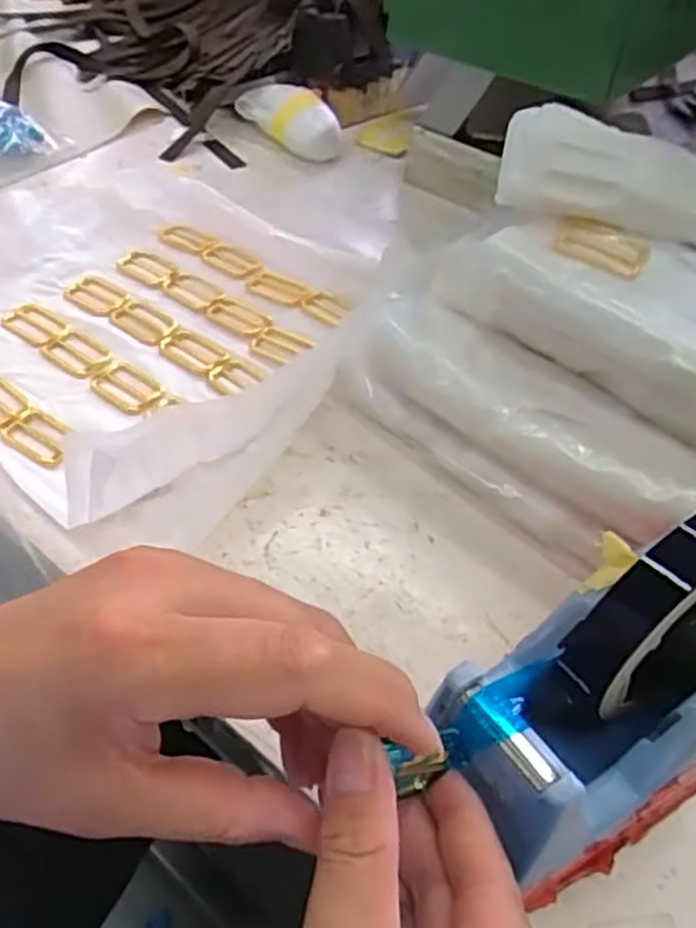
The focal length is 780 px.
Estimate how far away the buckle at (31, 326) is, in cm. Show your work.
Edges: (16, 308), (63, 338)
Real span ≈ 3.8 cm
Span in the image = sqrt((63 - 16)^2 + (338 - 308)^2) = 56 px
Distance = focal length * real span / span in the image = 780 * 3.8 / 56 = 52.9 cm
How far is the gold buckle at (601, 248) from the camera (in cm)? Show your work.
Edges: (556, 231), (646, 264)
Real span ≈ 4.9 cm
Span in the image = sqrt((646 - 556)^2 + (264 - 231)^2) = 96 px
Distance = focal length * real span / span in the image = 780 * 4.9 / 96 = 39.8 cm
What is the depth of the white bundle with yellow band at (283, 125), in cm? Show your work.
Edges: (248, 90), (339, 157)
Real span ≈ 10.6 cm
Span in the image = sqrt((339 - 248)^2 + (157 - 90)^2) = 113 px
Distance = focal length * real span / span in the image = 780 * 10.6 / 113 = 73.2 cm
